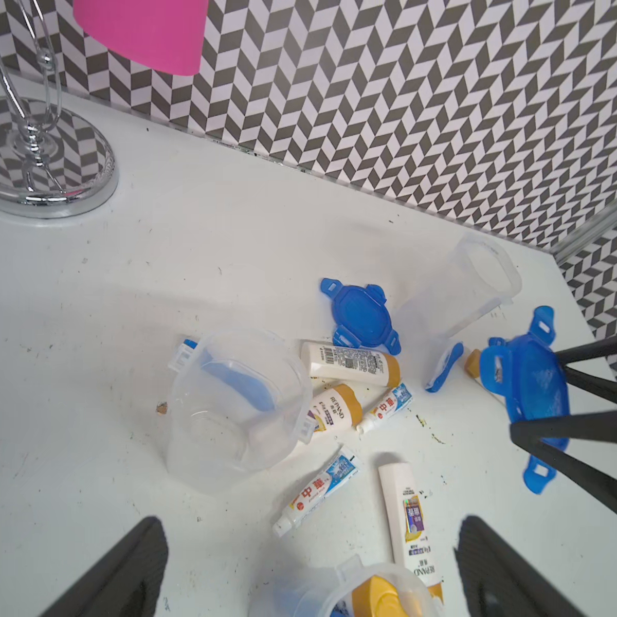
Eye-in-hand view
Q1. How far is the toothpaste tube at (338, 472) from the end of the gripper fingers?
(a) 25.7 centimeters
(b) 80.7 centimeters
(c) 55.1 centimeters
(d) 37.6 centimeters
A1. (a)

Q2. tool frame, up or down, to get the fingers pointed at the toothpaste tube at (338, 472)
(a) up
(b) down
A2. (b)

